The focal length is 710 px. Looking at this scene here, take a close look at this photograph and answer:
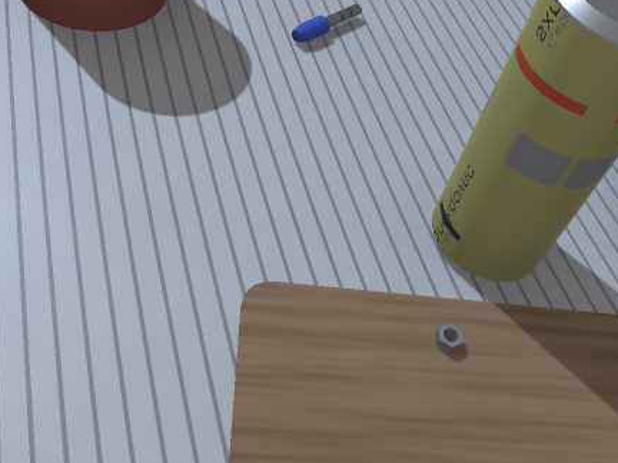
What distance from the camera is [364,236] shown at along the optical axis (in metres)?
0.316

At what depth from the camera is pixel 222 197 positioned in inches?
12.41

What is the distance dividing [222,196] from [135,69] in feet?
0.294

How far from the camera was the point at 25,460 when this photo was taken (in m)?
0.236

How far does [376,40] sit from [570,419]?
0.760 feet

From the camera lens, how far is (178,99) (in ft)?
1.140

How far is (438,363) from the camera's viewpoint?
0.282 m

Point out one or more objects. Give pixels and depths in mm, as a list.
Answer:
- plug (324, 25): 390 mm
- can (564, 109): 233 mm
- nut (452, 333): 288 mm

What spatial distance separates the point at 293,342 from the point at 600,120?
137 millimetres

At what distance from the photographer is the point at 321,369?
0.271 meters

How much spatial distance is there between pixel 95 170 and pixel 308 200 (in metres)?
0.093

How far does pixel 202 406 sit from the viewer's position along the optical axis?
256 mm

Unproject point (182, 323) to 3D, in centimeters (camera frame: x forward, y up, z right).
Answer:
(27.5, -3.5, -4.8)

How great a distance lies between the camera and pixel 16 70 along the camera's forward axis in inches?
13.39

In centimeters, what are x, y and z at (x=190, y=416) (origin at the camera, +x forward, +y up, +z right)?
(25.4, -6.5, -4.1)
